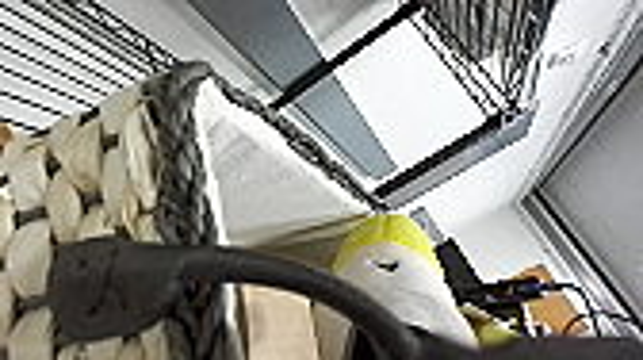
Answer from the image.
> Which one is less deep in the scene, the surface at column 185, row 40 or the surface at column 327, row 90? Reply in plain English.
The closer one is the surface at column 185, row 40.
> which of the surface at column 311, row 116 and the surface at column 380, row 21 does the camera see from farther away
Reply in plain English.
The surface at column 311, row 116 is the more distant one.
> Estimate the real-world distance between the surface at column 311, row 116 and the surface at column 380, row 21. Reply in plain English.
About 293 millimetres.
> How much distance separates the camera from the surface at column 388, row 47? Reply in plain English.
The surface at column 388, row 47 sits about 884 millimetres away.
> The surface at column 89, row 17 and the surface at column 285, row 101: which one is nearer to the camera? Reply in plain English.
The surface at column 89, row 17 is the nearer one.
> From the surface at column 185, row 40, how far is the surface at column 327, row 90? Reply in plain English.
Roughly 354 millimetres.
